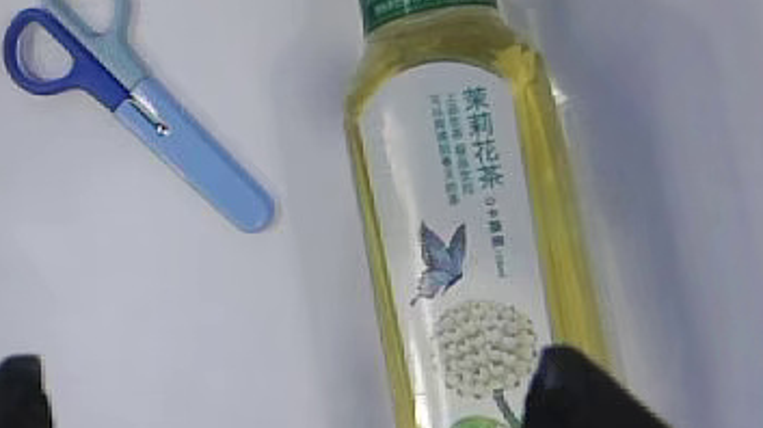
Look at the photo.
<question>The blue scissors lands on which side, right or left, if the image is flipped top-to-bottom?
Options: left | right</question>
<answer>left</answer>
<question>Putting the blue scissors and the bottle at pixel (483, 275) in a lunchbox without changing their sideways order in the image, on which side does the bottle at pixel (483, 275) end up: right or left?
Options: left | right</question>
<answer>right</answer>
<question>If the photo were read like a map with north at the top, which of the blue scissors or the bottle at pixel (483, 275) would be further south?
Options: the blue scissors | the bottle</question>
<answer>the bottle</answer>
